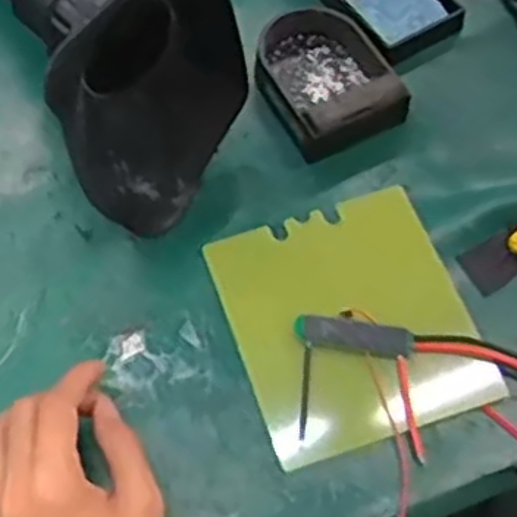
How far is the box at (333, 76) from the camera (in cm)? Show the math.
Edge pixels: (284, 14), (365, 138)
Real size ≈ 10.1 cm
Size in the image = √((365 - 284)² + (138 - 14)²) = 148 px
Focal length ≈ 870 px
Distance from the camera = focal length · real size / size in the image = 870 · 10.1 / 148 = 59.4 cm
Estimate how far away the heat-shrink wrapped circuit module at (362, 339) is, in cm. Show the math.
Edge pixels: (294, 327), (414, 344)
Real size ≈ 7.0 cm
Size in the image = √((414 - 294)² + (344 - 327)²) = 121 px
Distance from the camera = focal length · real size / size in the image = 870 · 7.0 / 121 = 50.3 cm
